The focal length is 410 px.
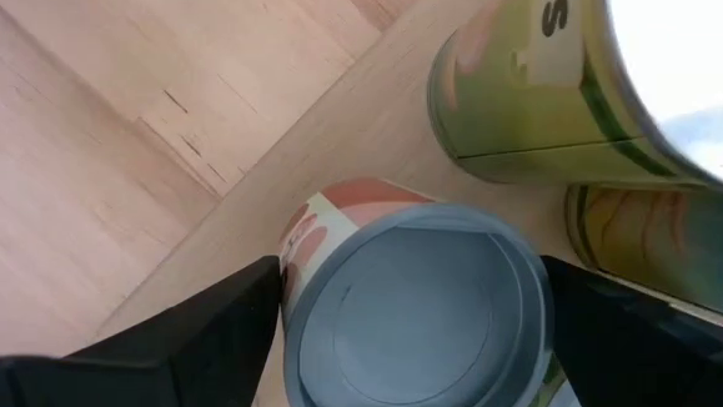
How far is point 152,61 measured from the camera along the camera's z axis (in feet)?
0.611

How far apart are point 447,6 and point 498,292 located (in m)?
0.110

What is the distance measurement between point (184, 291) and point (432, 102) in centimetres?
11.4

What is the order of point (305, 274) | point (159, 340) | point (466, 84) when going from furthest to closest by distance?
1. point (466, 84)
2. point (305, 274)
3. point (159, 340)

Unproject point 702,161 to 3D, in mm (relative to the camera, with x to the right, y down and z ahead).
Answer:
(52, -6, 59)

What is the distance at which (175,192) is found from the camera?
191 mm

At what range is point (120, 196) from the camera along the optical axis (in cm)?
18.9

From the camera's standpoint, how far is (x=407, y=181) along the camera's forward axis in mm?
155

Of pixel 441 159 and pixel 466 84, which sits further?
pixel 441 159

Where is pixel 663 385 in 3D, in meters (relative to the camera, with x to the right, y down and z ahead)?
(0.049, 0.030, 0.064)

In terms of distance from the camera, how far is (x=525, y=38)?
78 mm

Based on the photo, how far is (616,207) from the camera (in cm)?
13.3

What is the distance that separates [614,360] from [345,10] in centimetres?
17.7

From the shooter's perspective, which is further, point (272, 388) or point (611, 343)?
point (272, 388)

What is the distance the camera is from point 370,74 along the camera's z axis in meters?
0.152

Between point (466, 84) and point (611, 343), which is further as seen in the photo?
point (466, 84)

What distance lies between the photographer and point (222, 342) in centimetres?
7.5

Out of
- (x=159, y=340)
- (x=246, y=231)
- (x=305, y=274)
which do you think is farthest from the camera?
(x=246, y=231)

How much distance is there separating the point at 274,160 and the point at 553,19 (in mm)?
107

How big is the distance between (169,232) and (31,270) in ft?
0.207

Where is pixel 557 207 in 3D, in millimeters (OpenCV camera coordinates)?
(79, 2, 160)

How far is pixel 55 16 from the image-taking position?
18.2 cm

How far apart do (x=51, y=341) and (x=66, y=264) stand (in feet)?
0.121
